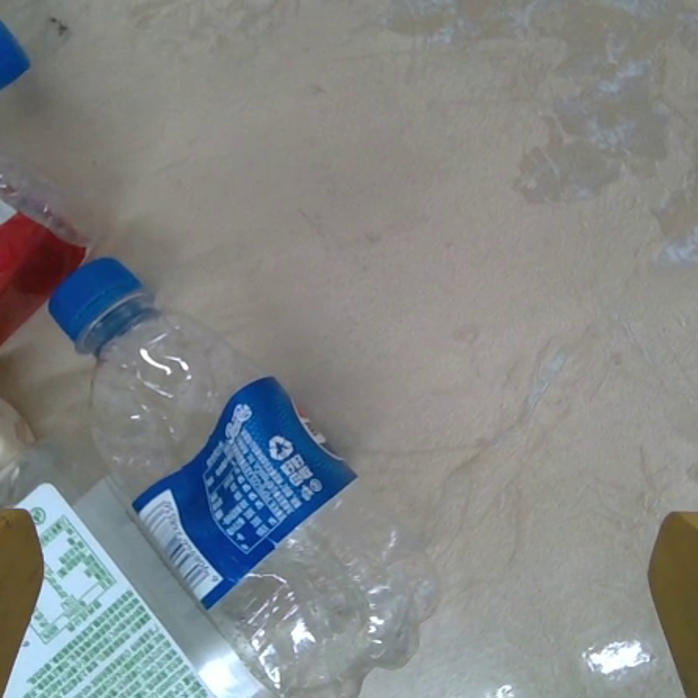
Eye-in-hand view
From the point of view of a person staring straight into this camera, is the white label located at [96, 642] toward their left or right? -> right
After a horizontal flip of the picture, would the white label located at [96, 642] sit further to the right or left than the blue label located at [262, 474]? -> right
